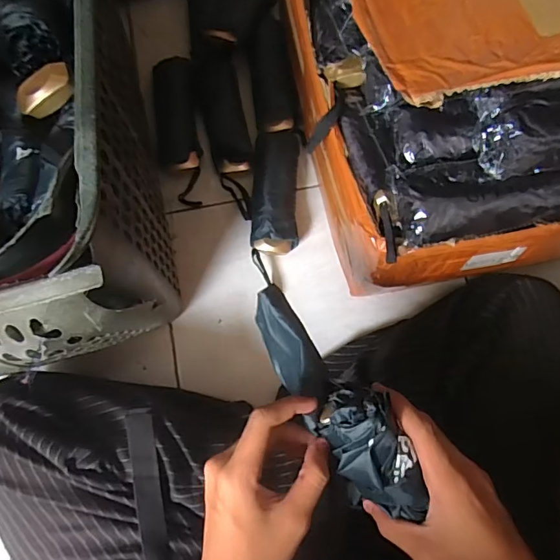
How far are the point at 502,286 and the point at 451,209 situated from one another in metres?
0.139

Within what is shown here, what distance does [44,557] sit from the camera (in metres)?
0.430

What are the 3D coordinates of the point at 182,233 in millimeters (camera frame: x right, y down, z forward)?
(-134, -64, 638)

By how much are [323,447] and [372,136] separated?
0.992 ft

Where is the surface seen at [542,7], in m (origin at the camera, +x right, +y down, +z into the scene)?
(0.187, -0.194, 0.331)

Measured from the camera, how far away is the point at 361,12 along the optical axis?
34.9 cm

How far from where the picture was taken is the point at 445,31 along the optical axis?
331mm

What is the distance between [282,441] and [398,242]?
21.2 centimetres

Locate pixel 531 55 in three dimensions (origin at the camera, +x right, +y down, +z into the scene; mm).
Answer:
(164, -146, 303)

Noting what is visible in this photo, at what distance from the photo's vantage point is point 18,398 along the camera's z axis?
0.466 metres

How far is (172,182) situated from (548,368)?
0.505 m

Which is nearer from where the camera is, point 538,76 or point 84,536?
point 538,76

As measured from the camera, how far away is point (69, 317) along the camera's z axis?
0.313 metres

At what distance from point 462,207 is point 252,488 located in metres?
0.288

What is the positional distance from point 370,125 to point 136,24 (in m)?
0.468

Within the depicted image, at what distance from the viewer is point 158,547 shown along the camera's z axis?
43.3 centimetres

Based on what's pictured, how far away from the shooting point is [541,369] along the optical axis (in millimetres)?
473

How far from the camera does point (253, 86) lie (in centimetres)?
67.4

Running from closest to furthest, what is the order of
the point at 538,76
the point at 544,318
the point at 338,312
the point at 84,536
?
the point at 538,76
the point at 84,536
the point at 544,318
the point at 338,312

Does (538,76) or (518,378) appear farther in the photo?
(518,378)

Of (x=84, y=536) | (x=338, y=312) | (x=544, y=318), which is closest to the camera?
(x=84, y=536)

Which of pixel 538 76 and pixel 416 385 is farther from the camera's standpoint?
pixel 416 385

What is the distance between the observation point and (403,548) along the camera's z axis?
315mm
